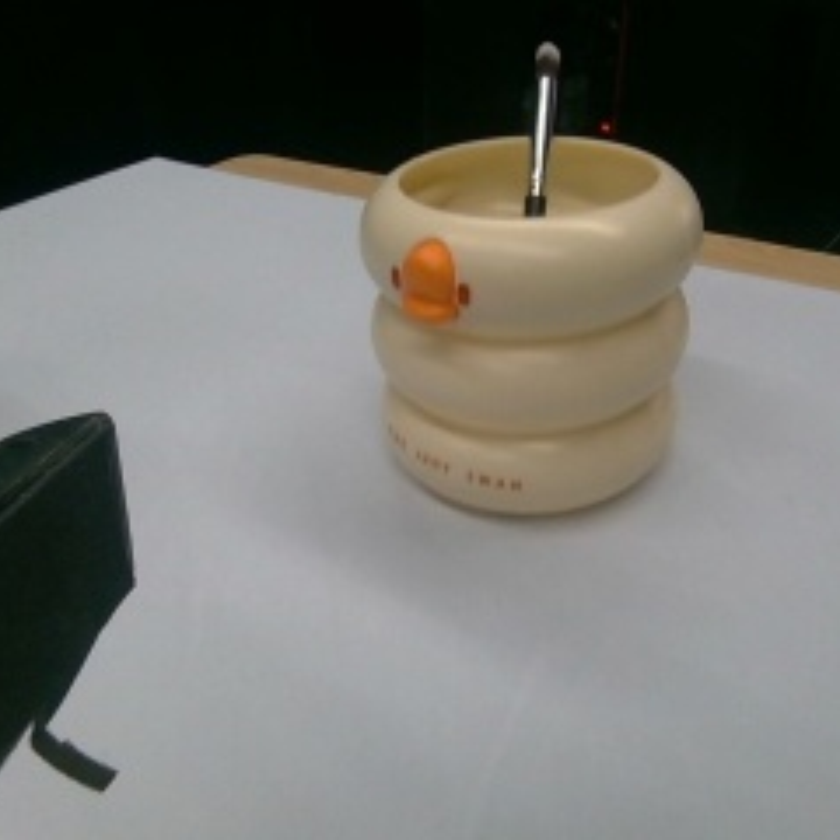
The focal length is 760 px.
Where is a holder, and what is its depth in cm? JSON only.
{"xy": [530, 323], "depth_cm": 20.3}
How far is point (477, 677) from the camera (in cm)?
19.9
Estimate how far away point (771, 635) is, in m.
0.203
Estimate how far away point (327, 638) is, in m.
0.212
